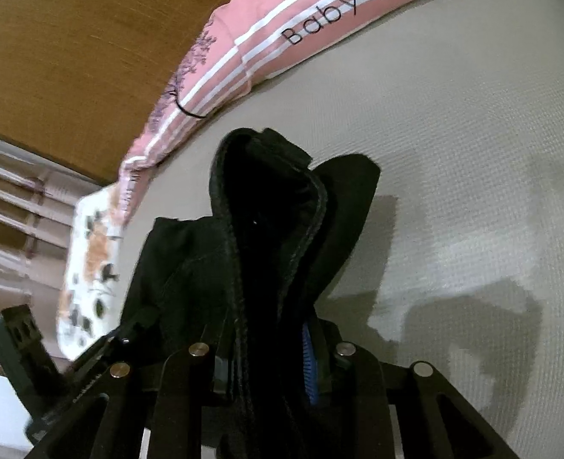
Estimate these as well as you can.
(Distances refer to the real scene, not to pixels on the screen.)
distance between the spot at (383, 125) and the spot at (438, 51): 3.6in.
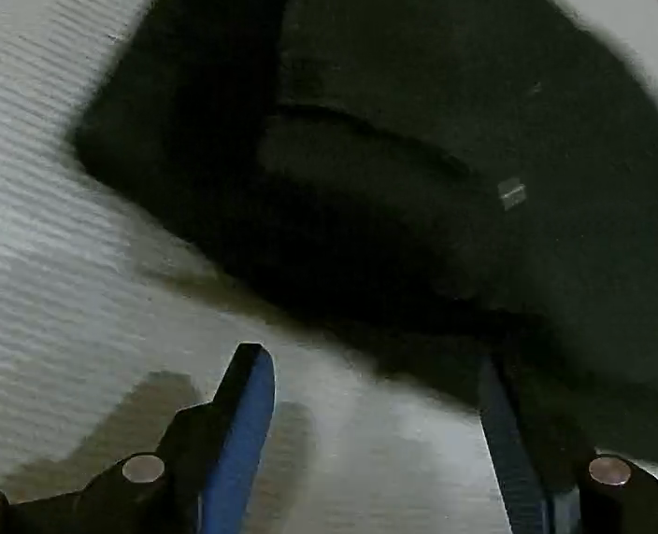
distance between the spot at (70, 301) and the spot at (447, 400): 4.7in.
